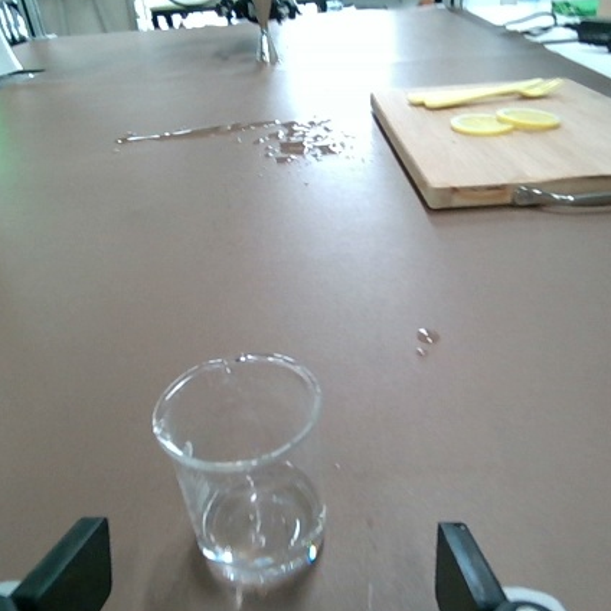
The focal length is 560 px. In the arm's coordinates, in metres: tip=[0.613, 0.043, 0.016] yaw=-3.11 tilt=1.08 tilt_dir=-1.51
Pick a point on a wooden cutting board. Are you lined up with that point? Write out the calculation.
Wooden cutting board: at (607, 147)
Where the gripper would land if it went straight down: (286, 575)
Error right in the picture ≈ 0.252 m
Error up in the picture ≈ 0.344 m
Picture right, in the arm's axes = (cos(yaw), sin(yaw)) = (cos(-3.11), sin(-3.11)) = (-1.000, -0.032)
Picture up, in the arm's axes = (-sin(yaw), cos(yaw)) = (0.032, -1.000)
Move = error right · picture right + error up · picture up = 0.252 · (-1.000, -0.032) + 0.344 · (0.032, -1.000) = (-0.241, -0.352) m
Target = tip + move = (0.613, 0.043) + (-0.241, -0.352) = (0.372, -0.309) m
Distance to move = √((-0.241)² + (-0.352)²) = 0.427 m
Lined up (within 0.02 m)? 0.427 ≥ 0.02, so no
